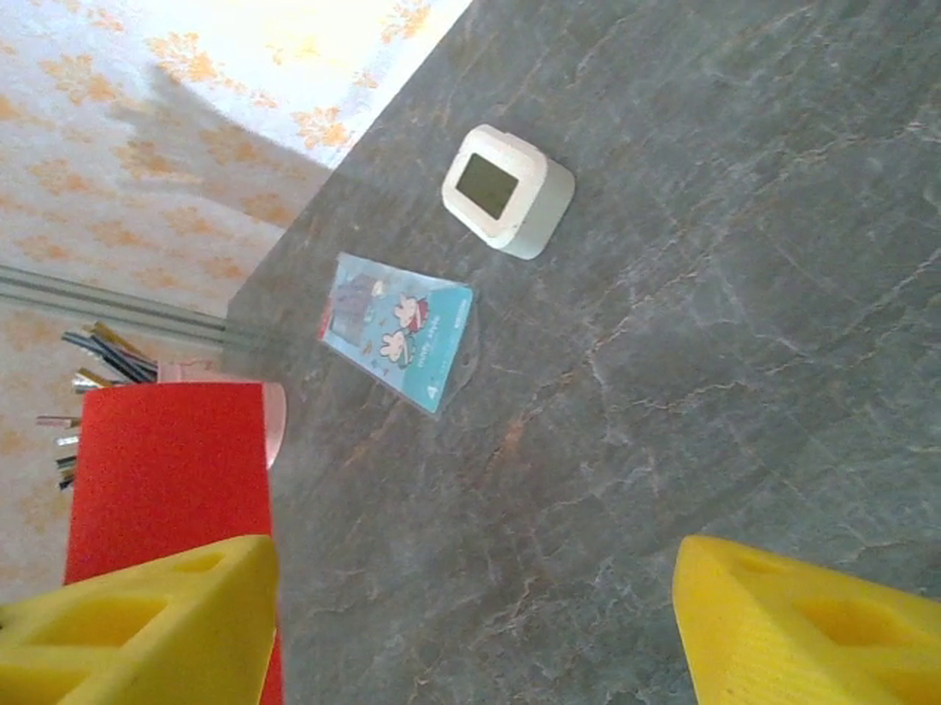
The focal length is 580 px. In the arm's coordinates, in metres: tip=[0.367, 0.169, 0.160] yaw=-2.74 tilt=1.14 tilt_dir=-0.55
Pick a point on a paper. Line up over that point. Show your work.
Paper: pixel (171, 470)
Going straight down, the gripper lands at: (844, 567)
Offset right in the picture ≈ -0.176 m
Offset up in the picture ≈ 0.038 m
Picture right, in the arm's axes = (cos(yaw), sin(yaw)) = (cos(-2.74), sin(-2.74)) = (-0.920, -0.391)
Picture up, in the arm's axes = (-sin(yaw), cos(yaw)) = (0.391, -0.920)
Move = offset right × picture right + offset up × picture up = -0.176 × (-0.920, -0.391) + 0.038 × (0.391, -0.920) = (0.177, 0.034) m
New position = tip + move = (0.367, 0.169) + (0.177, 0.034) = (0.544, 0.203) m
Distance to move = √(0.177² + 0.034²) = 0.180 m
Lined up already (within 0.02 m)? 0.180 ≥ 0.02, so no
